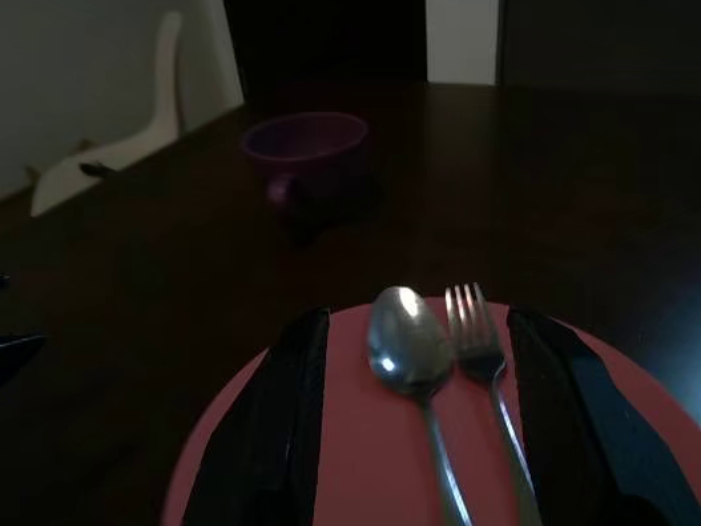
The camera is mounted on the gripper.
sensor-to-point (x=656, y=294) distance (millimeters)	315
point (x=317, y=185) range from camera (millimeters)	401
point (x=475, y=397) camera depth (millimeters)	235
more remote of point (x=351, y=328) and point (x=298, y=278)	point (x=298, y=278)
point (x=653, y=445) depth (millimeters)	69
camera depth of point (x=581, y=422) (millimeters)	73
